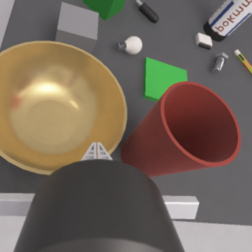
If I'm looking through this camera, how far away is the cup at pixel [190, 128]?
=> About 23.8 cm from the camera.
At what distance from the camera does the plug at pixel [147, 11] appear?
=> It's roughly 38.2 cm from the lens.
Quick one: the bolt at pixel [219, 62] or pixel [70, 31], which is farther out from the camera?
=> It would be the bolt at pixel [219, 62].
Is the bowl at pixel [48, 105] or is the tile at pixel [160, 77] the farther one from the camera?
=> The tile lies farther out.
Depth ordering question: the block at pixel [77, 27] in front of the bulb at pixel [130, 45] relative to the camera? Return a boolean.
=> True
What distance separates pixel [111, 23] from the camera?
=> I'd estimate 35.1 cm.
